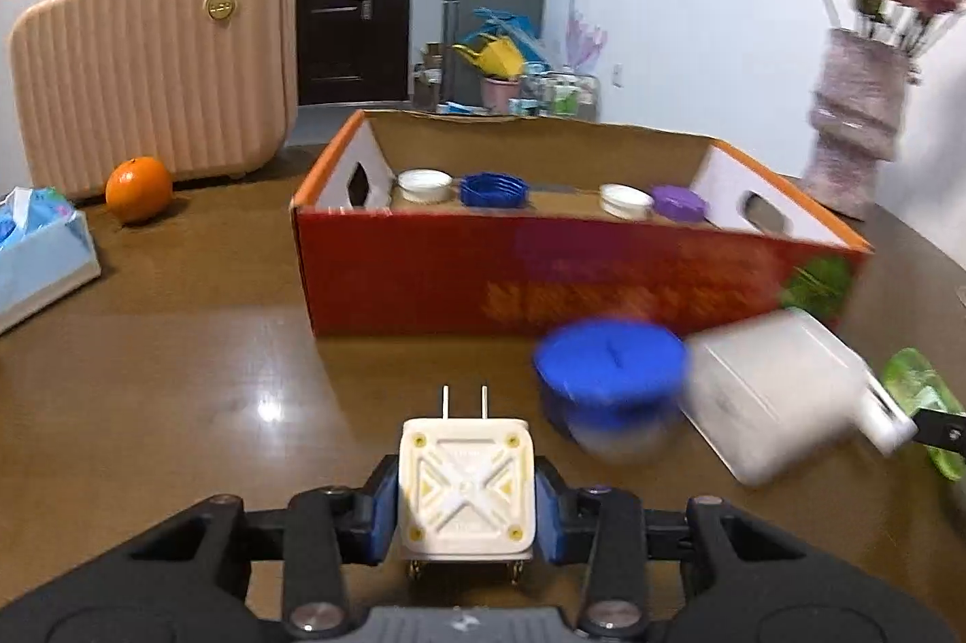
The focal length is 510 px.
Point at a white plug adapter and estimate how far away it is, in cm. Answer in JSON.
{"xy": [465, 491], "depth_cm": 12.7}
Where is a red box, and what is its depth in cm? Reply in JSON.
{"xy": [537, 276], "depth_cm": 23.7}
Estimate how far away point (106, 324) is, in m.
0.256
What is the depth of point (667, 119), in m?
1.368
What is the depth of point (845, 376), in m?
0.190
